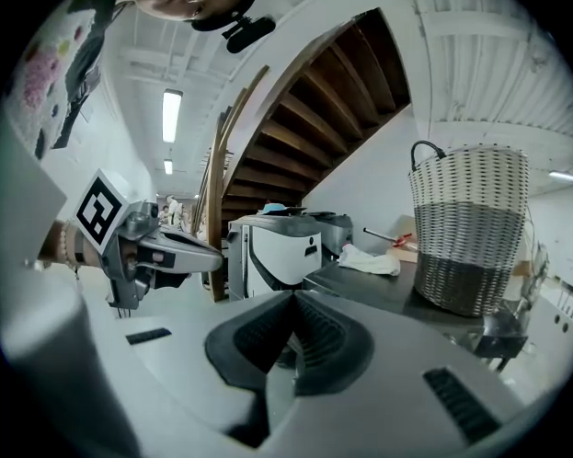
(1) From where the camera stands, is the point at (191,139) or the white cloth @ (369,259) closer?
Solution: white cloth @ (369,259)
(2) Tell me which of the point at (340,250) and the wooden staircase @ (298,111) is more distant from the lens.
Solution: point at (340,250)
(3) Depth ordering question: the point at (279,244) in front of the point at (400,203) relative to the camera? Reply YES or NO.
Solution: YES
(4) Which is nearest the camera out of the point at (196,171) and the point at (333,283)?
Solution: point at (333,283)
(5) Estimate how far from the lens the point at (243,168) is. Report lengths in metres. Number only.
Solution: 1.39
